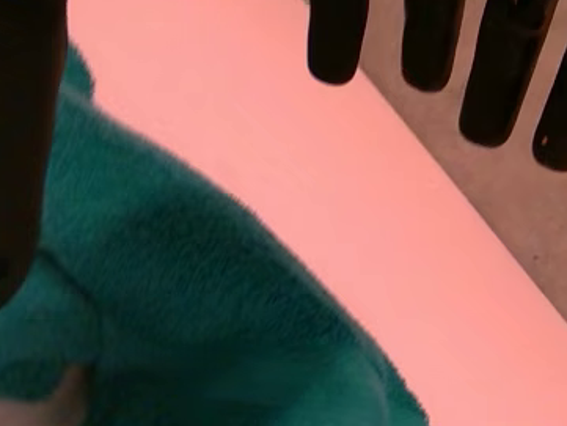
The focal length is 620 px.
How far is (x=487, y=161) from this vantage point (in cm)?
67.5

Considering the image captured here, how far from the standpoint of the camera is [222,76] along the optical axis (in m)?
0.496

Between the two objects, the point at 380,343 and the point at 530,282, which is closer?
the point at 380,343

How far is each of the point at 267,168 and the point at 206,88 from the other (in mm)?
76

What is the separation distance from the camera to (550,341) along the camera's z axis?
0.598m

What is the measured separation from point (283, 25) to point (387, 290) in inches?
12.80

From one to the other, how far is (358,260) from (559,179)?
309 mm

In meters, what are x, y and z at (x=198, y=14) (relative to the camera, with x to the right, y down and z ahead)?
(-0.070, -0.164, 0.537)

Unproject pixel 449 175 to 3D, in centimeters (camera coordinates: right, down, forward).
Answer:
(19.0, -4.2, 70.1)

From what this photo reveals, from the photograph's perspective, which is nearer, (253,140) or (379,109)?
(253,140)

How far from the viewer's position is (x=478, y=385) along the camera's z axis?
0.451 m

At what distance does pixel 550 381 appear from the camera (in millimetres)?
538

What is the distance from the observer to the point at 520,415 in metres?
0.464

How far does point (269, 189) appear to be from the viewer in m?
0.436

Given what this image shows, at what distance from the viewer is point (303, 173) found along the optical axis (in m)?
0.482

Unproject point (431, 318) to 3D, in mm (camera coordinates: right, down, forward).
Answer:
(115, 82, 470)

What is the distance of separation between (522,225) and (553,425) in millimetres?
246

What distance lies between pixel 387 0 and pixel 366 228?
1.069 feet

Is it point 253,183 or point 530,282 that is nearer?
point 253,183

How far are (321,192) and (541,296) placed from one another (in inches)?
13.01

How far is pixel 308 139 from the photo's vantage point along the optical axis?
52.4 centimetres
